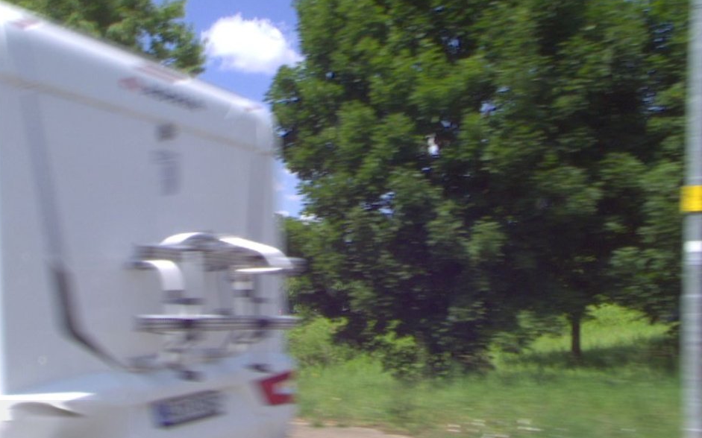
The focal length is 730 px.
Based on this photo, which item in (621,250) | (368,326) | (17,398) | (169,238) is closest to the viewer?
(17,398)

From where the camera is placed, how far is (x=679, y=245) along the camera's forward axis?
1208cm

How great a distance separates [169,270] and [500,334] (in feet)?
30.0

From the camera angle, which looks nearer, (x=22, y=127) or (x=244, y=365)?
(x=22, y=127)

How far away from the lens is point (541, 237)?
40.5 feet

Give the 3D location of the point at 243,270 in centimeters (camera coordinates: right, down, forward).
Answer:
(-54, 25, 361)

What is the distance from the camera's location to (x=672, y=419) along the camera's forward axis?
6.79 meters

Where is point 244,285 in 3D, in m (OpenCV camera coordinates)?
(-0.57, 0.34, 3.83)

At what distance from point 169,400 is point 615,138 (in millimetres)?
11066

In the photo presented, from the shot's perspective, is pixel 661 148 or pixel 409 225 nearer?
pixel 409 225

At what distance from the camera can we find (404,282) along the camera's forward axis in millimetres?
12334

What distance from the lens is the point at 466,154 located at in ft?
39.5

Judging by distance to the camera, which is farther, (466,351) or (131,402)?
(466,351)

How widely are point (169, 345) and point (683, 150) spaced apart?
10.4 m

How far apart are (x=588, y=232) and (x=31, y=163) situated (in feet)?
35.5

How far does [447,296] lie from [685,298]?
408cm

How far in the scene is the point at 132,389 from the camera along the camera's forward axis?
3.28m

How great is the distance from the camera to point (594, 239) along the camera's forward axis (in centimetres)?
1341

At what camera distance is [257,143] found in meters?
4.63

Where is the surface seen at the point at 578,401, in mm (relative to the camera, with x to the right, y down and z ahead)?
(2359, 1851, 7818)

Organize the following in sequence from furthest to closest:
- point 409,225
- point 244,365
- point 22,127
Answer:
1. point 409,225
2. point 244,365
3. point 22,127

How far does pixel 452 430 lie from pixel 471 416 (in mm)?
513

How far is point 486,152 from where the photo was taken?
11396 mm
